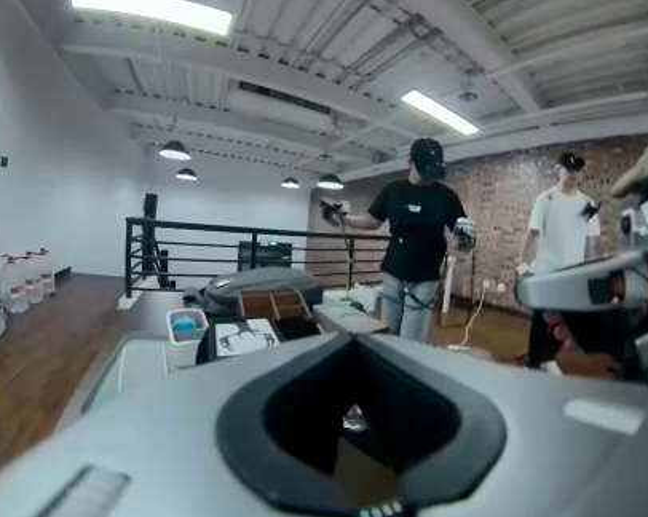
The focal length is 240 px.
Compare the depth of the spot at pixel (305, 7) and the spot at pixel (177, 361). Which is farther? Reply in plain English. Seen from the camera, of the spot at pixel (305, 7) and the spot at pixel (177, 361) the further one is the spot at pixel (305, 7).
Please report the distance between the lens and the spot at pixel (513, 233). Reply in plain English. In camera coordinates, the spot at pixel (513, 233) has a depth of 2.75 m.
which one closer to camera, the spot at pixel (401, 40) or the spot at pixel (513, 24)? Reply in plain English. Of the spot at pixel (401, 40) and the spot at pixel (513, 24), the camera is closer to the spot at pixel (513, 24).
